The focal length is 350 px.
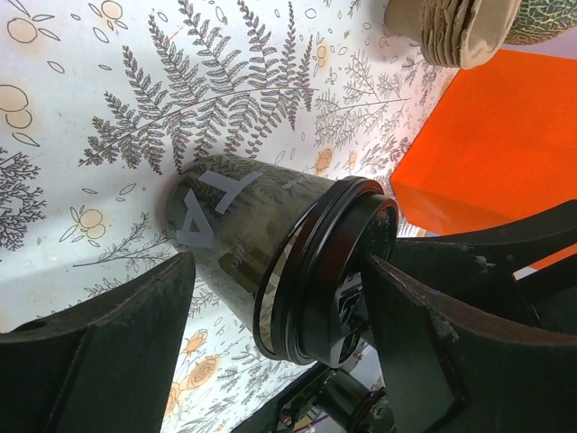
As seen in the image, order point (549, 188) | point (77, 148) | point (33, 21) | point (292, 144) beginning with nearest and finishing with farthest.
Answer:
1. point (33, 21)
2. point (77, 148)
3. point (292, 144)
4. point (549, 188)

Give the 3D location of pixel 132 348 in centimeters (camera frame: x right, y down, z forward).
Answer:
(-3.8, 3.3, 8.9)

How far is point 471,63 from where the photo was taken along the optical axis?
0.25 meters

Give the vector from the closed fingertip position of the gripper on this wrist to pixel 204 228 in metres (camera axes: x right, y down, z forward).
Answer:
(-0.034, -0.014, 0.013)

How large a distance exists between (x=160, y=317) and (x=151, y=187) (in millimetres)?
94

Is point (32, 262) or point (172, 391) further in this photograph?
point (172, 391)

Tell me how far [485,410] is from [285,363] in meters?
0.35

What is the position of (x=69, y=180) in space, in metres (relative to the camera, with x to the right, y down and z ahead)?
(-0.093, -0.017, 0.154)

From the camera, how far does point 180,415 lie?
11.18 inches

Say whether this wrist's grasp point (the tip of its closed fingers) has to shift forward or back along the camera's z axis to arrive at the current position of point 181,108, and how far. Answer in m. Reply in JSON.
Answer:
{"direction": "forward", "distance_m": 0.030}

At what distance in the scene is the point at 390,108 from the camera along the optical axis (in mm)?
338

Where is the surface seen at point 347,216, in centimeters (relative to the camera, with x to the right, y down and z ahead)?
(2.5, -0.1, 13.3)

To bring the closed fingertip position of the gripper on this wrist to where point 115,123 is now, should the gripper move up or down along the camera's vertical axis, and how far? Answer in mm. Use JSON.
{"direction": "up", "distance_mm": 62}

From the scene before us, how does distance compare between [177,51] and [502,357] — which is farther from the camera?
[177,51]

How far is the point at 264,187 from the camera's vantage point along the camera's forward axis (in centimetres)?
15.1

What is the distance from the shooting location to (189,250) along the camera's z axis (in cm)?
17.4

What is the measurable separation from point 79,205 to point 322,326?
121 millimetres

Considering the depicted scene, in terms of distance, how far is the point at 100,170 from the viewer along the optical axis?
162 millimetres

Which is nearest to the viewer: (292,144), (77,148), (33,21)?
(33,21)

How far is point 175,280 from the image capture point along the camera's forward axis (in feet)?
0.41

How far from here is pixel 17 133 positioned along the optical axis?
0.13 m

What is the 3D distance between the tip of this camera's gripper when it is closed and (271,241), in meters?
0.02

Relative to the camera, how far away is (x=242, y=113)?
0.21 metres

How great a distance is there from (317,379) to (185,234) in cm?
37.0

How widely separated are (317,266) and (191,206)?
0.254 ft

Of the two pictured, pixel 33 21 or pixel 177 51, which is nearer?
pixel 33 21

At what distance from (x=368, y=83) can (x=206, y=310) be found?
22.3 cm
